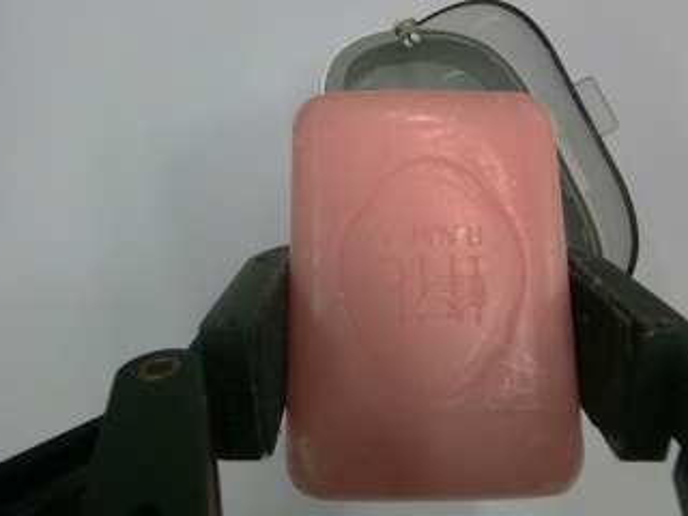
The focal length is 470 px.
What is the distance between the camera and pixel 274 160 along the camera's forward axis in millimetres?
219

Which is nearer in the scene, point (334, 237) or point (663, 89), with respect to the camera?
point (334, 237)

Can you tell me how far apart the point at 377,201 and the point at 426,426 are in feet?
0.135

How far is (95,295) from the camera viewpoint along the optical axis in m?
0.211

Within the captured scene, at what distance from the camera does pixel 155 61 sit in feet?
0.785

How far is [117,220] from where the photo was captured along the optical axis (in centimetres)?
21.9

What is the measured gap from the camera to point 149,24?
24.6 cm

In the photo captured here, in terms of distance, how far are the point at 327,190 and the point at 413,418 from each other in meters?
0.044

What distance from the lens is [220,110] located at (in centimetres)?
22.9

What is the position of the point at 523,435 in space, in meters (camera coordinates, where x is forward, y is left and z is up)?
(0.078, -0.031, -0.031)

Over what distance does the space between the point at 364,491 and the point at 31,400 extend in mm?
179

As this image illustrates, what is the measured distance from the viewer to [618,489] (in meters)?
0.168

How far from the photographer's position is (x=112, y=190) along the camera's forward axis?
8.78 inches

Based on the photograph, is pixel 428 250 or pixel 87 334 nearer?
pixel 428 250

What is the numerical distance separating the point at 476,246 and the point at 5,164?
0.782 feet

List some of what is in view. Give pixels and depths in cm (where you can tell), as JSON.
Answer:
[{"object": "case", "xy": [489, 65]}, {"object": "pink soap bar", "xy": [433, 291], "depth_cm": 8.3}]

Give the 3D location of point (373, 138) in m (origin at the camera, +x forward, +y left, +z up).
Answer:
(0.088, -0.006, 0.023)
